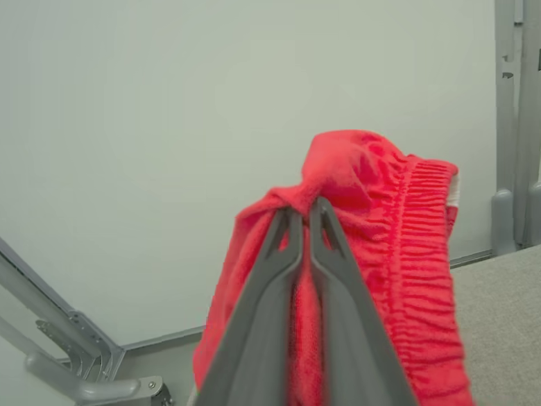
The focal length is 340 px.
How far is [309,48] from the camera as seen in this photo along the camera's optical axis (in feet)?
1.638

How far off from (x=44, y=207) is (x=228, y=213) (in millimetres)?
363

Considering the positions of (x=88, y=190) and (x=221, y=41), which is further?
(x=88, y=190)

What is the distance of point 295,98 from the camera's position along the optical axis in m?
0.544

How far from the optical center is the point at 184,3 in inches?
18.77

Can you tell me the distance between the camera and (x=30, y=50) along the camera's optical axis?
20.68 inches

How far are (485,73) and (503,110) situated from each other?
0.255ft

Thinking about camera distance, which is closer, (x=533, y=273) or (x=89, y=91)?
(x=533, y=273)

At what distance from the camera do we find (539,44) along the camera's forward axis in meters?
0.467

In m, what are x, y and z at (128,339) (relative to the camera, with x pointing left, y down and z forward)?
(0.368, 0.356, 0.924)

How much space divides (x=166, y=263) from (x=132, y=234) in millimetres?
98

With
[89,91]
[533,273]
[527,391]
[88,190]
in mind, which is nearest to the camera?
[527,391]

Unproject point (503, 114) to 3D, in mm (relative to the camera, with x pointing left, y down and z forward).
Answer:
(-396, -149, 536)

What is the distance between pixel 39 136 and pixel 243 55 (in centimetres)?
38.8

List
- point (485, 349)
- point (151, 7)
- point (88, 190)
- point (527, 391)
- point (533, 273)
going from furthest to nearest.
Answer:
point (88, 190), point (151, 7), point (533, 273), point (485, 349), point (527, 391)

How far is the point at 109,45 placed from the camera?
515 millimetres

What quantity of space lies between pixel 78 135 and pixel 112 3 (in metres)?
0.232

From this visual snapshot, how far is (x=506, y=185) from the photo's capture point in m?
0.612

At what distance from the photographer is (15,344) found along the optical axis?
0.725m

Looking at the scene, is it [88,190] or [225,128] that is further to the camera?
[88,190]

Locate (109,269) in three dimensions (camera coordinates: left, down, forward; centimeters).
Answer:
(35.3, 14.7, 78.1)

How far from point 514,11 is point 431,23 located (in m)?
0.124

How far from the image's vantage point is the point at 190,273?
776 millimetres
